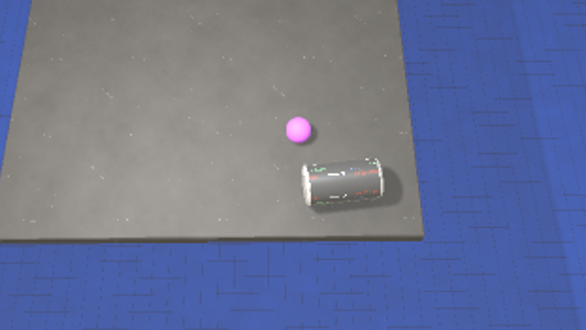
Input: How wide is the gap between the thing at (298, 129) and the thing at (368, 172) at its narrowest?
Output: 2 inches.
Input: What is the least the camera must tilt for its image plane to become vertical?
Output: 67 deg.
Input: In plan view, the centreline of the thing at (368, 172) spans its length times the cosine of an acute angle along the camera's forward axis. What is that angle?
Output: 78 deg.
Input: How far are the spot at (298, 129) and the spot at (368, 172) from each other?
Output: 6 inches.
